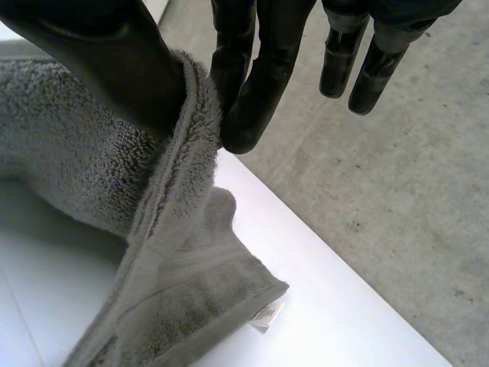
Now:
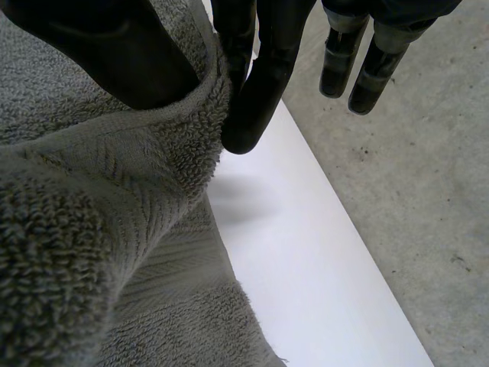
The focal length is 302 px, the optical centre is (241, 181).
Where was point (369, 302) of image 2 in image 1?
[402, 354]
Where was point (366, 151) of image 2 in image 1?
[357, 224]
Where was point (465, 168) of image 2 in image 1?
[435, 220]
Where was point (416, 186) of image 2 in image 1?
[405, 243]
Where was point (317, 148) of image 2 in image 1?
[319, 230]
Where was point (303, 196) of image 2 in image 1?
[322, 282]
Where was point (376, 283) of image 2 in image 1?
[403, 332]
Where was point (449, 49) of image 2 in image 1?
[389, 138]
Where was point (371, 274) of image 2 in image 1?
[397, 325]
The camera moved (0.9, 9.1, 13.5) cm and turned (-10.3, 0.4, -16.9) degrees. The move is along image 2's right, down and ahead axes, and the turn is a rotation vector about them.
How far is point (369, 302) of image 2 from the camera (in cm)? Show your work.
Same point in image 1: (402, 354)
Lens distortion: small
Corrected for the turn = (402, 354) rotated by (10.3, -0.4, 16.9) degrees = (341, 322)
Shift in x = 341 - 369 = -28 px
Pixels from centre = 341 - 241 = 100 px
Depth = (focal length * move right - pixels from centre * move ahead) / shift = (302 * 0.9 - 100 * 13.5) / (-28) = (271.8 - 1350) / (-28) = -1078.2 / (-28) = 38.5 cm
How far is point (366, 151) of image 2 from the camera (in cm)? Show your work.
Same point in image 1: (357, 224)
Lens distortion: small
Corrected for the turn = (357, 224) rotated by (10.3, -0.4, 16.9) degrees = (343, 201)
Shift in y = 201 - 151 = 50 px
Pixels from centre = 201 - 181 = 20 px
Depth = (focal length * move down - pixels from centre * move ahead) / shift = (302 * 9.1 - 20 * 13.5) / 50 = (2748.2 - 270) / 50 = 2478.2 / 50 = 49.6 cm
